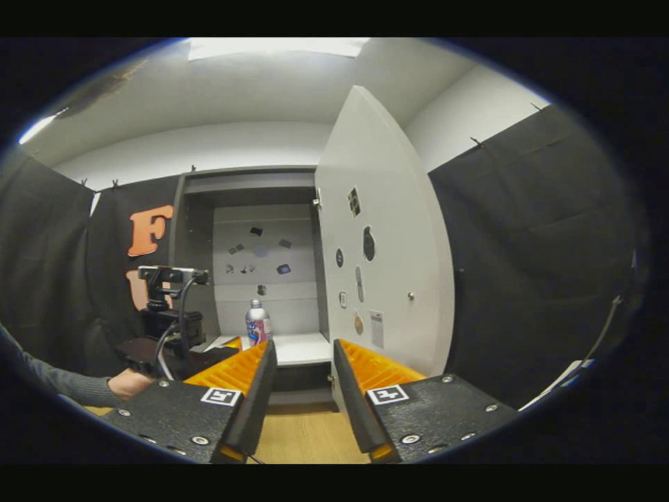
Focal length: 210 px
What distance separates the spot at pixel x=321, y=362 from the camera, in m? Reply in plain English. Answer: In camera coordinates, the spot at pixel x=321, y=362 has a depth of 0.497m.
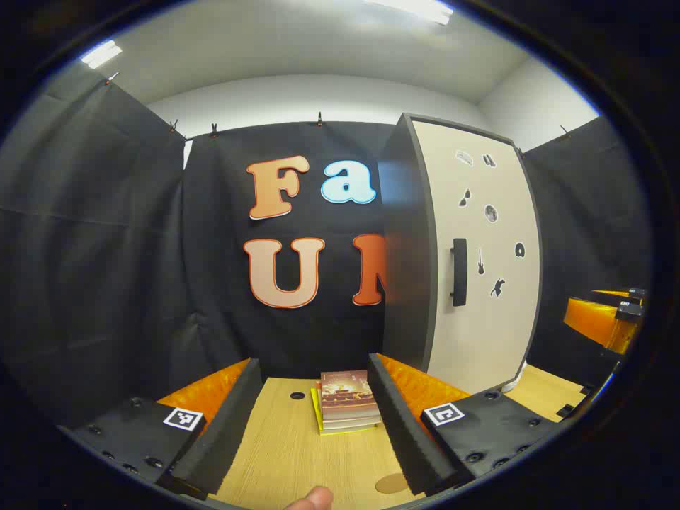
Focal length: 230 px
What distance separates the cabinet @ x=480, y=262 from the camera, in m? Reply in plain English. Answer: In camera coordinates, the cabinet @ x=480, y=262 has a depth of 0.417m.
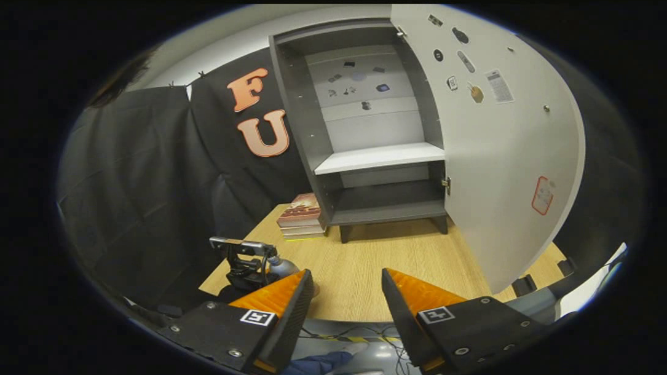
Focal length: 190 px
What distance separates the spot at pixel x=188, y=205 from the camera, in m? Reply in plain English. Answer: In camera coordinates, the spot at pixel x=188, y=205 has a depth of 0.917m.
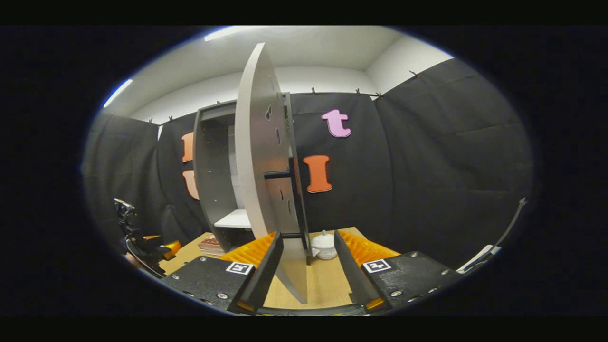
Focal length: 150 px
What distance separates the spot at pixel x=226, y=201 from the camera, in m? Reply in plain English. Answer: In camera coordinates, the spot at pixel x=226, y=201 has a depth of 0.704m.
